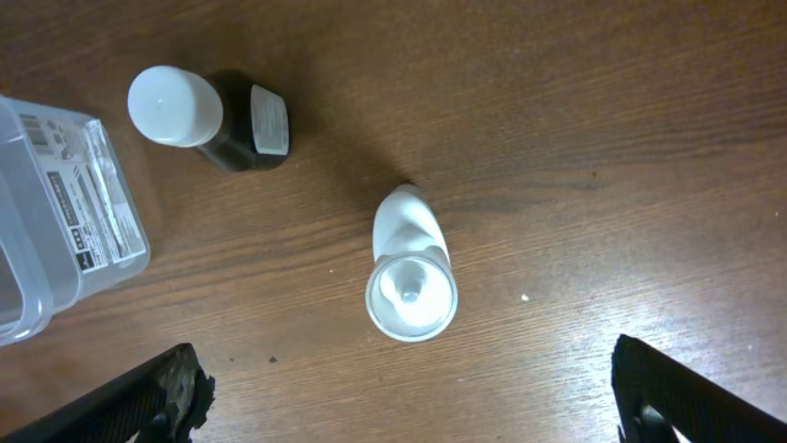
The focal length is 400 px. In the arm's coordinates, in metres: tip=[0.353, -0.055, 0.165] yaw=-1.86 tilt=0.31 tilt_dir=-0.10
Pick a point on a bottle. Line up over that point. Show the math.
Bottle: pixel (214, 115)
Spot straight below the gripper: (399, 296)
Gap right in the image ≈ -0.078 m
Gap up in the image ≈ 0.069 m
Image right, in the arm's axes = (cos(yaw), sin(yaw)) = (cos(-1.86), sin(-1.86)) = (-0.285, -0.958)
Image up, in the arm's axes = (-sin(yaw), cos(yaw)) = (0.958, -0.285)
Move = gap right × image right + gap up × image up = -0.078 × (-0.285, -0.958) + 0.069 × (0.958, -0.285) = (0.088, 0.055) m
New position = tip + move = (0.353, -0.055) + (0.088, 0.055) = (0.441, 0.000) m
Distance to move = √(0.088² + 0.055²) = 0.104 m
Already lined up (within 0.02 m)? 0.104 ≥ 0.02, so no
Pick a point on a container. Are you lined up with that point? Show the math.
Container: pixel (75, 245)
Spot straight below the gripper: (399, 296)
Gap right in the image ≈ -0.180 m
Gap up in the image ≈ 0.005 m
Image right, in the arm's axes = (cos(yaw), sin(yaw)) = (cos(-1.86), sin(-1.86)) = (-0.285, -0.958)
Image up, in the arm's axes = (-sin(yaw), cos(yaw)) = (0.958, -0.285)
Move = gap right × image right + gap up × image up = -0.180 × (-0.285, -0.958) + 0.005 × (0.958, -0.285) = (0.056, 0.171) m
New position = tip + move = (0.353, -0.055) + (0.056, 0.171) = (0.409, 0.116) m
Distance to move = √(0.056² + 0.171²) = 0.180 m
Lined up (within 0.02 m)? 0.180 ≥ 0.02, so no
